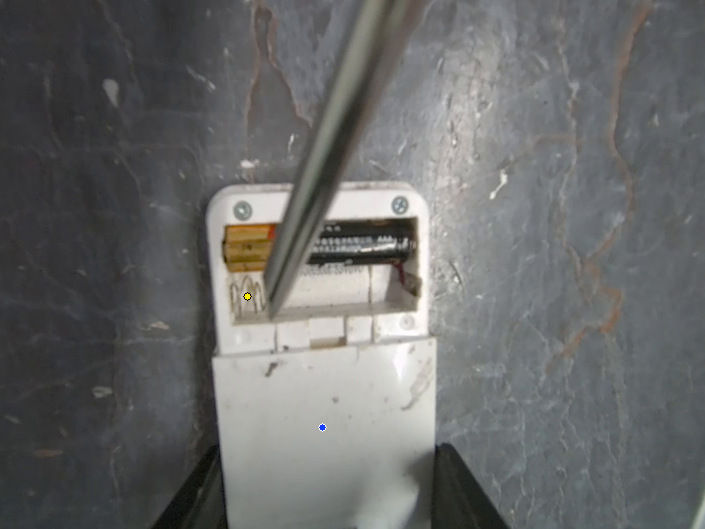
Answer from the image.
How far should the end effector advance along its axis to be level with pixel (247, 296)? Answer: 0.7 centimeters
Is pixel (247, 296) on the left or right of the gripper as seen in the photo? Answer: Left
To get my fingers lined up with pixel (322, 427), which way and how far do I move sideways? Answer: 0.1 centimeters to the left
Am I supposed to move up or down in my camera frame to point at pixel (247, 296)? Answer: Up
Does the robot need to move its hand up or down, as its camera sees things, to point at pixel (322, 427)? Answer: Up
